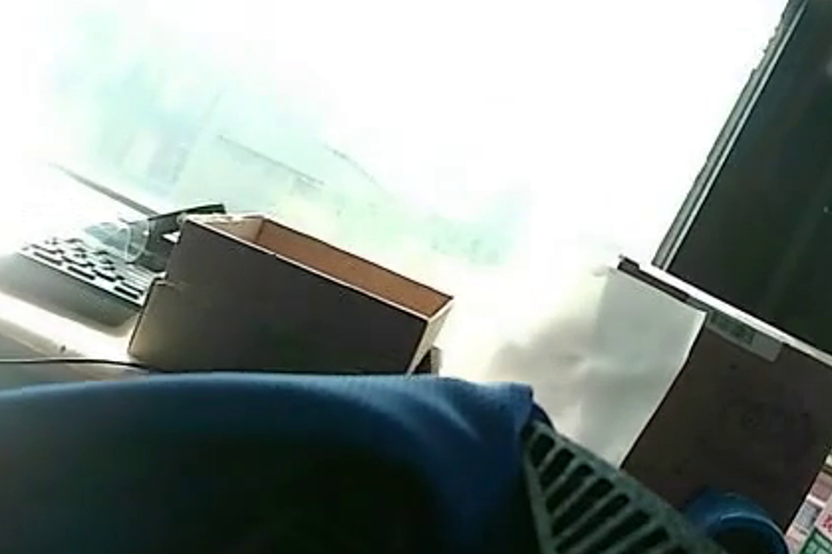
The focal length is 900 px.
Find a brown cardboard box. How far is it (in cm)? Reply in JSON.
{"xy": [255, 294], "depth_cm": 67.9}
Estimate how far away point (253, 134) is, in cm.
89.0
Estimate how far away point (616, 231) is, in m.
0.88
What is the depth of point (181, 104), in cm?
88.6
